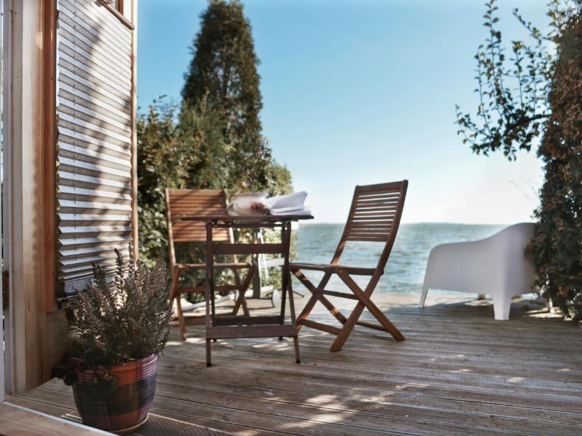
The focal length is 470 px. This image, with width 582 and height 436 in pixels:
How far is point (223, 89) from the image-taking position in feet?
33.3

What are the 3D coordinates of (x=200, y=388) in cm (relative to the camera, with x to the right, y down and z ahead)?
(-41, 78, 215)

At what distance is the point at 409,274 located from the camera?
15.6 m

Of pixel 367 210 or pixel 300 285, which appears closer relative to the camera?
pixel 367 210

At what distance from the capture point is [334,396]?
203 centimetres

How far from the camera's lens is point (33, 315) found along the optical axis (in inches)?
71.2

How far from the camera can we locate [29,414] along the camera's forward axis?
4.90 feet

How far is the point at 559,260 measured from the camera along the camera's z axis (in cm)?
352

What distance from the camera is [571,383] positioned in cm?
218

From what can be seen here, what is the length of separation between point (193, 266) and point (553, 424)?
2324 millimetres

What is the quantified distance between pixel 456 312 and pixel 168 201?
266 cm

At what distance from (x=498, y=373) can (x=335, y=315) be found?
1.14 m

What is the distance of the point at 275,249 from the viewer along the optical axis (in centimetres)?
277

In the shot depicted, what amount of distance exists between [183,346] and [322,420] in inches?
56.0

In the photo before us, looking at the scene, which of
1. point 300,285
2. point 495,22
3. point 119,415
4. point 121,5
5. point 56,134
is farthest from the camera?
point 300,285

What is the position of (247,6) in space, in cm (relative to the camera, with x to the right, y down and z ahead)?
(-97, -474, 1054)

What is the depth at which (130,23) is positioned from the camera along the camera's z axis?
268 cm

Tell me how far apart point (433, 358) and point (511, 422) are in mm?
914

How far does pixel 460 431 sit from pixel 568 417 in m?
0.46

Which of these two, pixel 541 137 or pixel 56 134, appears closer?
pixel 56 134

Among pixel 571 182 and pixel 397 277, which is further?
pixel 397 277

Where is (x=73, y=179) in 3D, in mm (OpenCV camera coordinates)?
(-954, -168, 2061)

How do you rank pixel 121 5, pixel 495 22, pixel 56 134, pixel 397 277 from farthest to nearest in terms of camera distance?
pixel 397 277 > pixel 495 22 > pixel 121 5 > pixel 56 134
